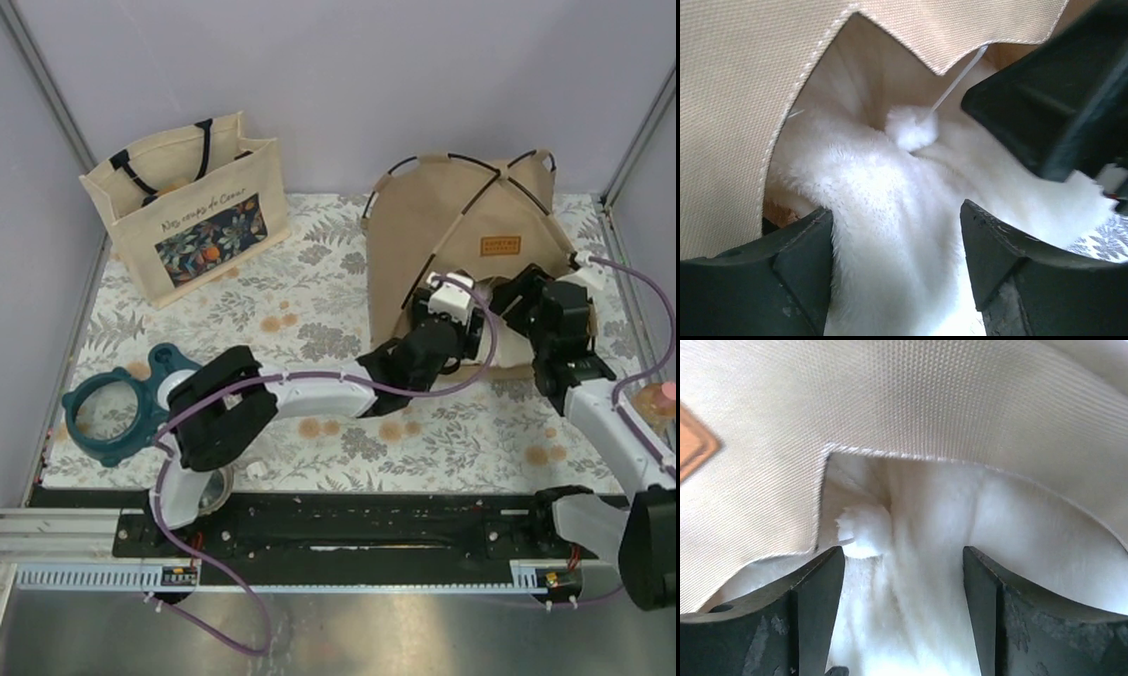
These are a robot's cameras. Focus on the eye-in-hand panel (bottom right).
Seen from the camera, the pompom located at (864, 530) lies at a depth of 15 cm.
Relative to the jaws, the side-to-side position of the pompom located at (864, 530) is 2 cm left.
